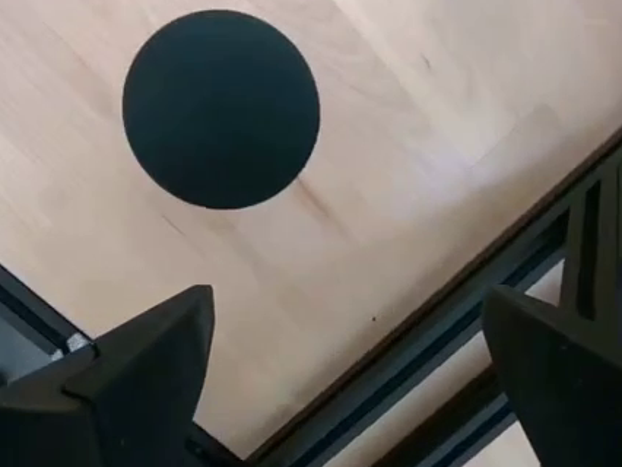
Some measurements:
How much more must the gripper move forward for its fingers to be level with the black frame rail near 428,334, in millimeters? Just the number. 100
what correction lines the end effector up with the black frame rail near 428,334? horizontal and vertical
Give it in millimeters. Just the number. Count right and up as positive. 51, -76
